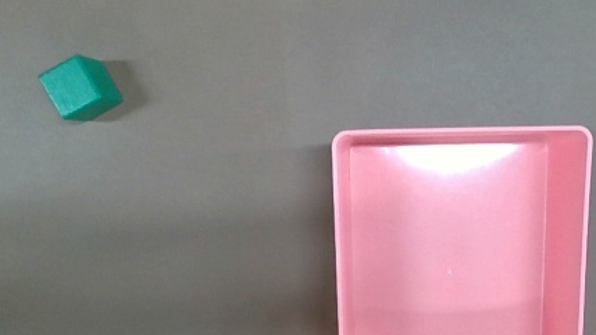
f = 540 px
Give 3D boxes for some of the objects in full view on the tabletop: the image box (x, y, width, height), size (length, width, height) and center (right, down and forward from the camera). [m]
1. green cube: [39, 54, 83, 67]; [0.058, 0.057, 0.050]; [-0.219, -0.079, 0.616] m

